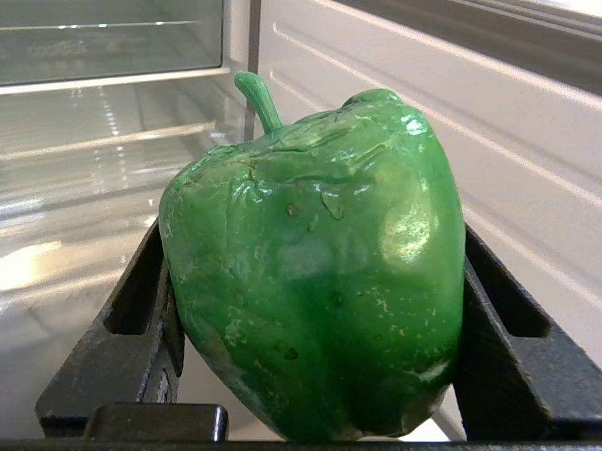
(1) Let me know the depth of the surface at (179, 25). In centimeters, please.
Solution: 55.1 centimeters
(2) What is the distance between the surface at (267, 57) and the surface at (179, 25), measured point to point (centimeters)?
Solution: 18.1 centimeters
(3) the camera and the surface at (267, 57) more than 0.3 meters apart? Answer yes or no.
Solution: yes
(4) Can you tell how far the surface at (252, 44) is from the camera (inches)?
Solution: 19.1 inches
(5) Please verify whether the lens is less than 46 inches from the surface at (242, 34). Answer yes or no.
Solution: yes
